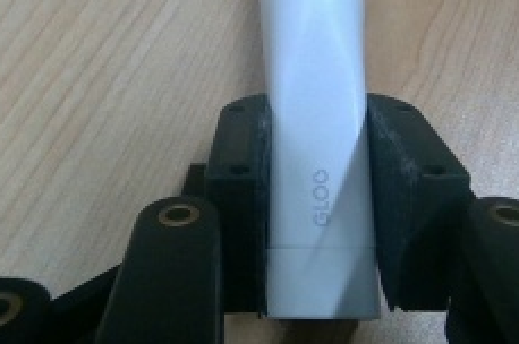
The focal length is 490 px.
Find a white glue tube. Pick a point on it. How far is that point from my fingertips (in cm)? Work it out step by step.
Where the fingertips would meet: at (311, 155), depth ≈ 11.4 cm
White glue tube: at (316, 89), depth ≈ 9.3 cm
Forward = object depth - fingertip depth = 9.3 - 11.4 = -2.1 cm
Right of the fingertips ≈ -0.1 cm
Down from the fingertips ≈ -1.4 cm
Distance = √(forward² + right² + down²) = √((-2.1)² + (-0.1)² + (-1.4)²) = 2.5 cm
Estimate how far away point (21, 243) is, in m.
0.106
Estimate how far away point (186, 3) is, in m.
0.133
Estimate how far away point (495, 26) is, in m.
0.130
